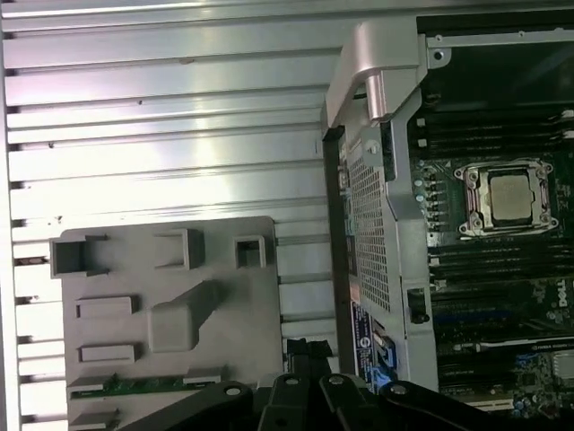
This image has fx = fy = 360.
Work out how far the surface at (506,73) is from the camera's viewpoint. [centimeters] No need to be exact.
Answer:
27
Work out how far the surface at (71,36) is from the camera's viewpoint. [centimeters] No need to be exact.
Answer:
37
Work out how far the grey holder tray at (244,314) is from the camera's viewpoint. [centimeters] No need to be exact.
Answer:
36
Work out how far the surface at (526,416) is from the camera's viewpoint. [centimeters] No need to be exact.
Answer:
34
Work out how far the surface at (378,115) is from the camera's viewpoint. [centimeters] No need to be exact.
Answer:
21
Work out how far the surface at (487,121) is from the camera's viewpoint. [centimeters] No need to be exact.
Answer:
36
